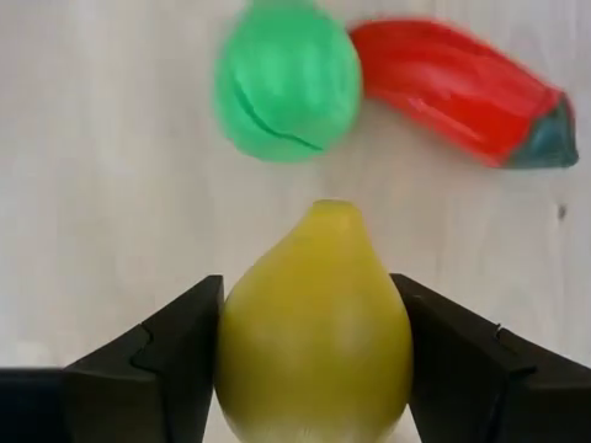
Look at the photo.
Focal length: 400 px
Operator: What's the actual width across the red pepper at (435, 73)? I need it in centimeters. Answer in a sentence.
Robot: The width of the red pepper at (435, 73) is 3.1 centimeters.
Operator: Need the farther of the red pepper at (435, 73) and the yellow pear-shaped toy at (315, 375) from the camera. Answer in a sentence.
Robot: Measured from the camera, the farther of the red pepper at (435, 73) and the yellow pear-shaped toy at (315, 375) is the red pepper.
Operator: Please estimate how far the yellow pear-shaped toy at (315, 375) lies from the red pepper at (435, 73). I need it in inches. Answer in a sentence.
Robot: The distance from the yellow pear-shaped toy at (315, 375) to the red pepper at (435, 73) is 4.2 inches.
